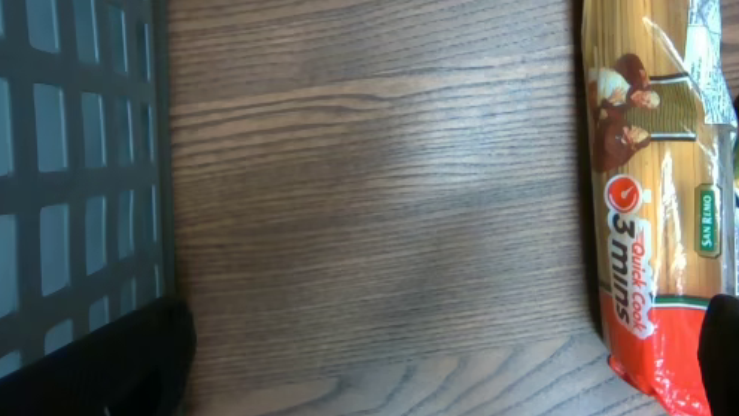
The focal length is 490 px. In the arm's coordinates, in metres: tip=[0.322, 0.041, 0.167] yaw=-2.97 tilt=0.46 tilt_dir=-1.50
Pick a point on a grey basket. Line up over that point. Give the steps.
Grey basket: at (64, 105)
Where the gripper would land: (420, 212)
Offset right in the picture ≈ -0.111 m
Offset up in the picture ≈ 0.047 m
Picture right, in the arm's axes = (cos(yaw), sin(yaw)) = (cos(-2.97), sin(-2.97)) = (-0.985, -0.171)
Picture up, in the arm's axes = (-sin(yaw), cos(yaw)) = (0.171, -0.985)
Move = offset right × picture right + offset up × picture up = -0.111 × (-0.985, -0.171) + 0.047 × (0.171, -0.985) = (0.117, -0.027) m
New position = tip + move = (0.322, 0.041) + (0.117, -0.027) = (0.439, 0.014) m
Distance to move = √(0.117² + (-0.027)²) = 0.120 m
Lined up before moving (within 0.02 m)? 0.120 ≥ 0.02, so no
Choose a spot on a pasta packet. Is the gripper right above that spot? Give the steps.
Pasta packet: at (663, 121)
Where the gripper would land: (420, 212)
Offset right in the picture ≈ 0.110 m
Offset up in the picture ≈ 0.049 m
Picture right, in the arm's axes = (cos(yaw), sin(yaw)) = (cos(-2.97), sin(-2.97)) = (-0.985, -0.171)
Picture up, in the arm's axes = (-sin(yaw), cos(yaw)) = (0.171, -0.985)
Move = offset right × picture right + offset up × picture up = 0.110 × (-0.985, -0.171) + 0.049 × (0.171, -0.985) = (-0.100, -0.067) m
New position = tip + move = (0.322, 0.041) + (-0.100, -0.067) = (0.222, -0.026) m
Distance to move = √((-0.100)² + (-0.067)²) = 0.120 m
Lined up (within 0.02 m)? 0.120 ≥ 0.02, so no
